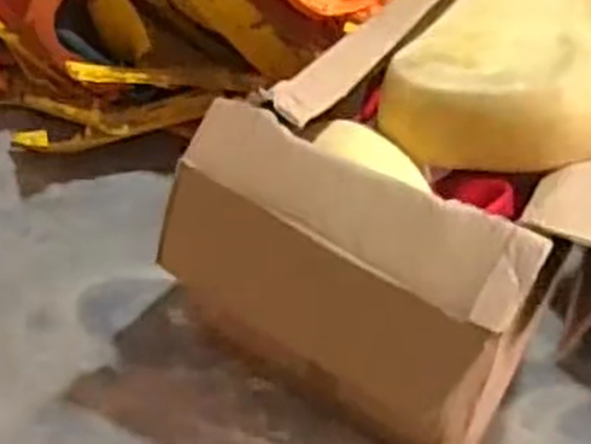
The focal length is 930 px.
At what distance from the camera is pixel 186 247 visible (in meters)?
1.129

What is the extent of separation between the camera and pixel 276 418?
1.288m

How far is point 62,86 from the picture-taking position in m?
1.604

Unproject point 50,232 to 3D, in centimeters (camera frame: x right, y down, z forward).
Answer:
(-38.8, 1.7, 143.7)

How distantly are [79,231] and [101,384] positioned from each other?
0.957 feet

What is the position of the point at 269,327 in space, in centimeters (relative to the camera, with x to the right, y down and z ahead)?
(-3.4, 13.1, 117.0)

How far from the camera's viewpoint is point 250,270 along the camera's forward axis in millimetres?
1136

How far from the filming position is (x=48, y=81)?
62.98 inches

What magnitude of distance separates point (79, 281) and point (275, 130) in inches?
20.27

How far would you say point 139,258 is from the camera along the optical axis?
1.426m

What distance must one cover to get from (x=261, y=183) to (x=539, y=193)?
31.7cm

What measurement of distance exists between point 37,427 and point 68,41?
2.147ft

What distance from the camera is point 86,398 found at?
1235mm

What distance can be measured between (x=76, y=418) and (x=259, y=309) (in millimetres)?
293

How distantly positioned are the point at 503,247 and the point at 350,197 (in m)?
0.162

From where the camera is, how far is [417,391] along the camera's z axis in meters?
1.174

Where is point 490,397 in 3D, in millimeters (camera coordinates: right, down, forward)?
(238, 218, 1214)

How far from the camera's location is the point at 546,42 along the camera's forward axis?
1.150 m
